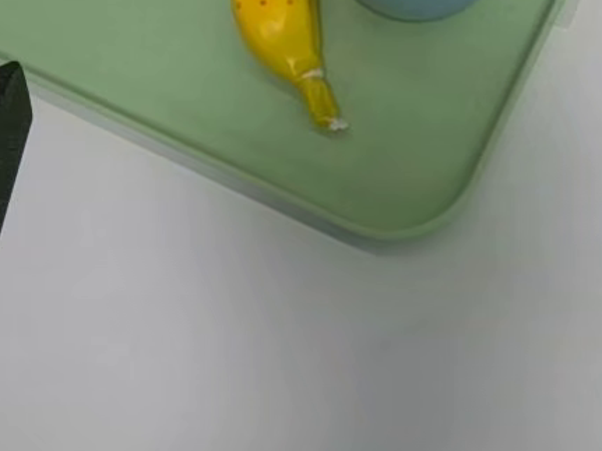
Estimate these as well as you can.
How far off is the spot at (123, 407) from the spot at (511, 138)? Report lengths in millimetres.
175 millimetres.
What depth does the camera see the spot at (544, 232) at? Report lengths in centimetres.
32.8 centimetres.
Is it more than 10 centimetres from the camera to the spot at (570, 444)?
Yes.
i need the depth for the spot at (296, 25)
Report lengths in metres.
0.339 metres.
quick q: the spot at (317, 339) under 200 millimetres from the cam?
No.
